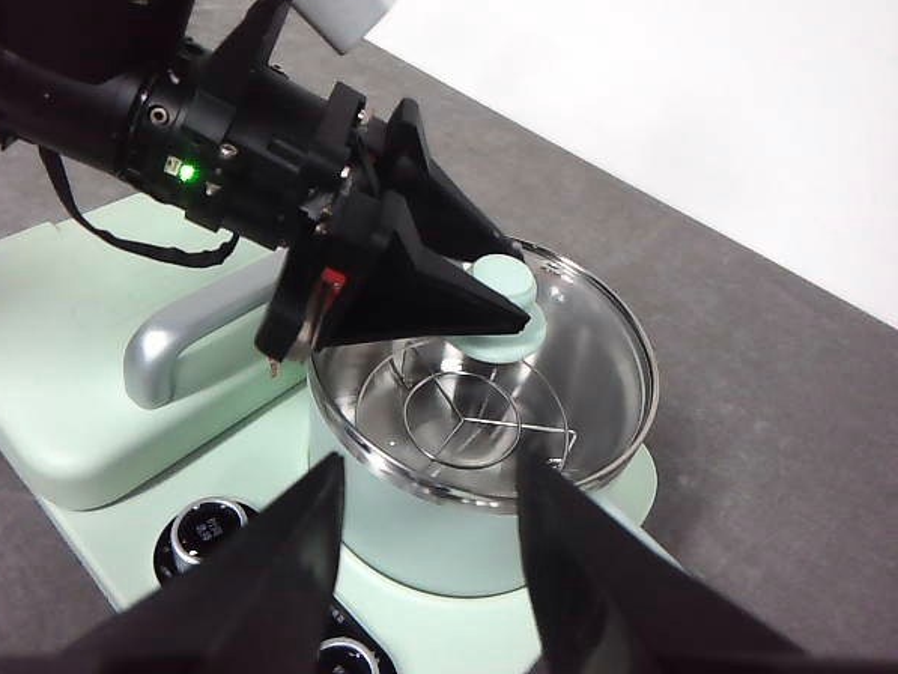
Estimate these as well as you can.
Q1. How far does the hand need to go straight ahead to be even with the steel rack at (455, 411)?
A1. 22 centimetres

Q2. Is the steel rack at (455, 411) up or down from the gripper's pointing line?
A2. down

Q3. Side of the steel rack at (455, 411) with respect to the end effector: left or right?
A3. right

